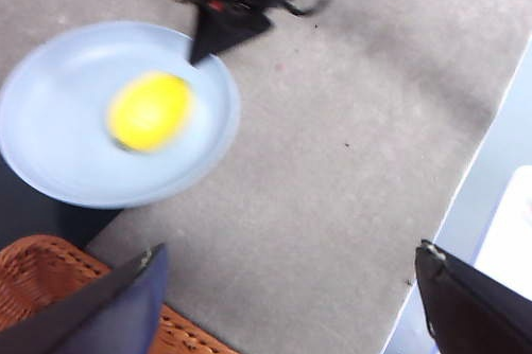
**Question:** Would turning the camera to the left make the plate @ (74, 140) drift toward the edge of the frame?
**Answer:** No.

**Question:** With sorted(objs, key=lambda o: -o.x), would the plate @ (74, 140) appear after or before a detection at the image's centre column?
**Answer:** After.

